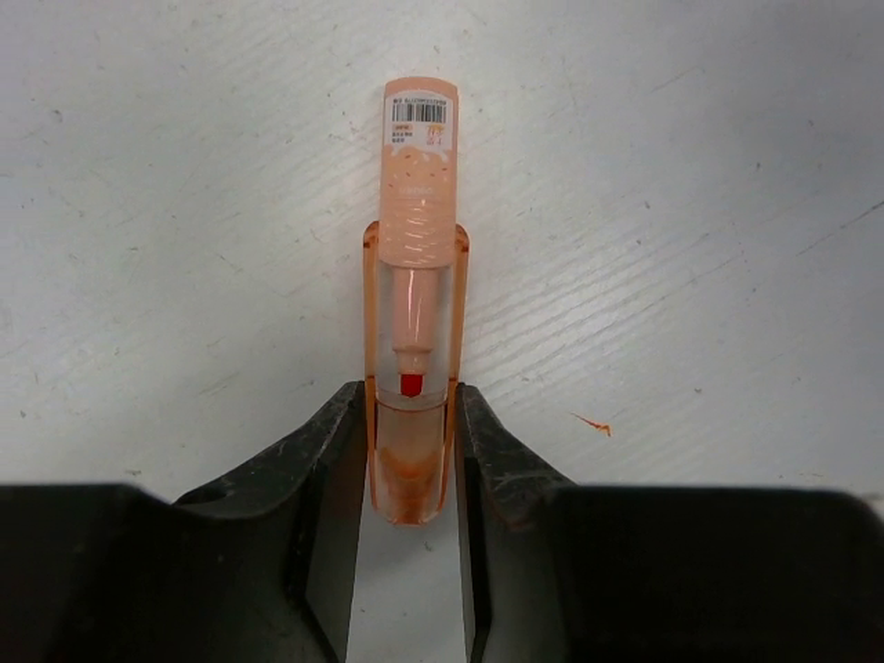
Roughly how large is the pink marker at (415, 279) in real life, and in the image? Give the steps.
Actual size ≈ 11.7 cm
Edge pixels: (415, 78), (415, 524)
Apparent size = 524 − 78 = 446 px
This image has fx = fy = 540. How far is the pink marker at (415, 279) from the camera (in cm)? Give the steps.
Depth = focal length × actual size ÷ apparent size = 540 × 11.7 ÷ 446 = 14.2 cm
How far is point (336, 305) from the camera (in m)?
0.15
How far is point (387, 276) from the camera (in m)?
0.14
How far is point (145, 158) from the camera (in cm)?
14.3
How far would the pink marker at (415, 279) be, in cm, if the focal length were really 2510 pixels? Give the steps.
Depth = focal length × actual size ÷ apparent size = 2510 × 11.7 ÷ 446 = 65.8 cm
